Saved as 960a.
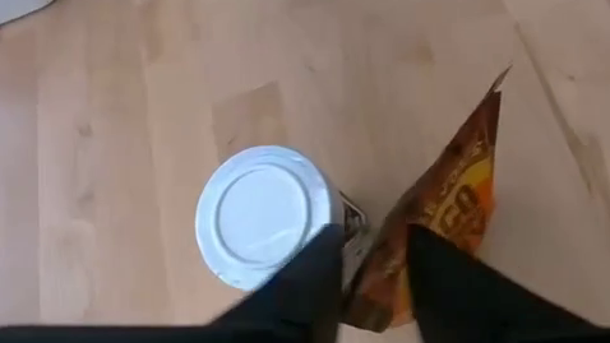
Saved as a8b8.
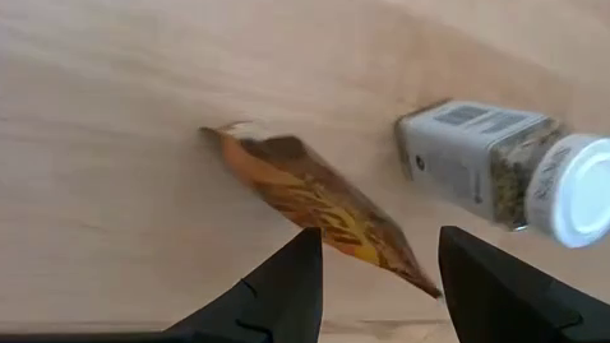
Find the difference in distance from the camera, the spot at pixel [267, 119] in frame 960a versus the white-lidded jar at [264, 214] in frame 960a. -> 0.134 m.
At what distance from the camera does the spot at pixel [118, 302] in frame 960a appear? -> 0.260 m.
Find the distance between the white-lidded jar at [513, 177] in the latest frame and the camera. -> 0.163 m.
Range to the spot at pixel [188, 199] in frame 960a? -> 0.261 m.
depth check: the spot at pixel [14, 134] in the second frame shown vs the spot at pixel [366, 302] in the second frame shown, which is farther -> The spot at pixel [366, 302] in the second frame shown.
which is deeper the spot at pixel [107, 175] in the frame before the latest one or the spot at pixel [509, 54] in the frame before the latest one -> The spot at pixel [107, 175] in the frame before the latest one.
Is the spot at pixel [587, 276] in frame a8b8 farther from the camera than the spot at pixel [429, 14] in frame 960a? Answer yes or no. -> Yes.
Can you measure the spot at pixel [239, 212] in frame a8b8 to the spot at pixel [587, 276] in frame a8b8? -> 0.326 m.
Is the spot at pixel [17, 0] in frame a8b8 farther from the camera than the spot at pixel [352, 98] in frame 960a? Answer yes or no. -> No.
